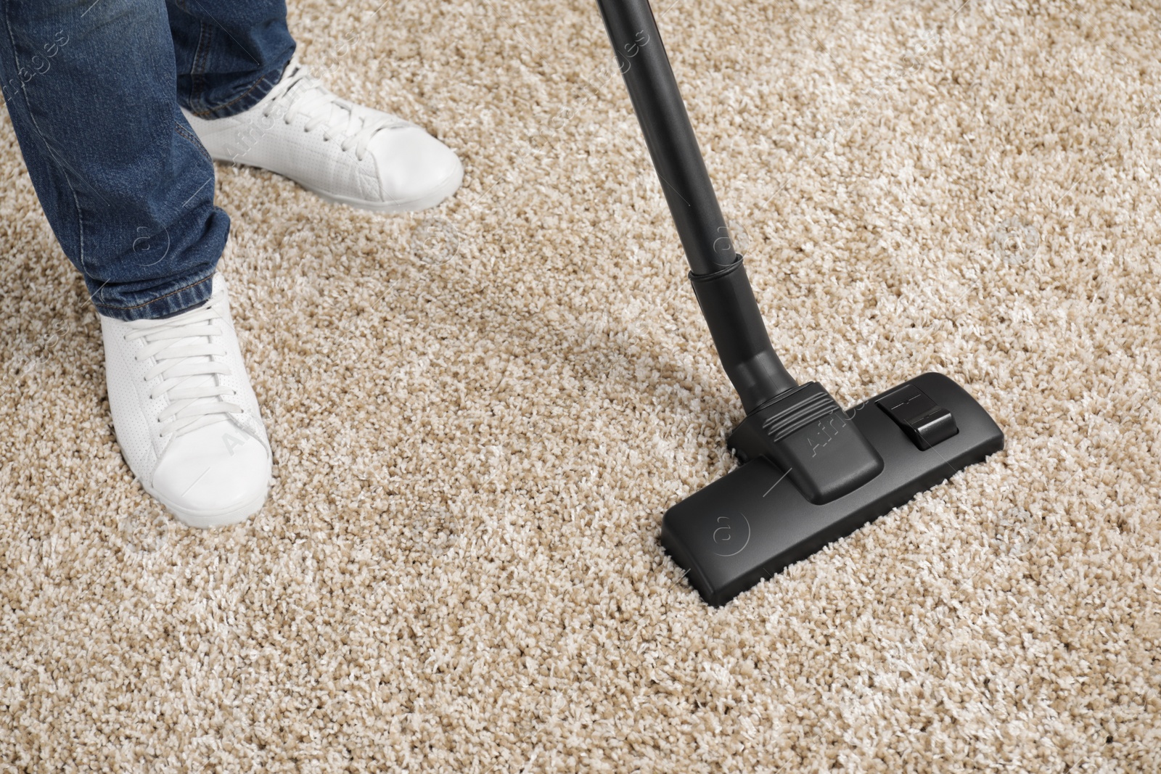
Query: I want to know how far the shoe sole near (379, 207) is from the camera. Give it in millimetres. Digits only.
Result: 1149
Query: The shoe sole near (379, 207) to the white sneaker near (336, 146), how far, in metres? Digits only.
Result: 0.065
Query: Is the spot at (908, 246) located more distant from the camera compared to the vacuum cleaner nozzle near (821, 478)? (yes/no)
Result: Yes
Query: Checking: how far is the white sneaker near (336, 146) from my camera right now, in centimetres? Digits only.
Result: 113.7
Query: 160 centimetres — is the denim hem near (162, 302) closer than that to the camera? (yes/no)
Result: Yes
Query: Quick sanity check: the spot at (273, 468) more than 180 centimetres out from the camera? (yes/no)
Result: No
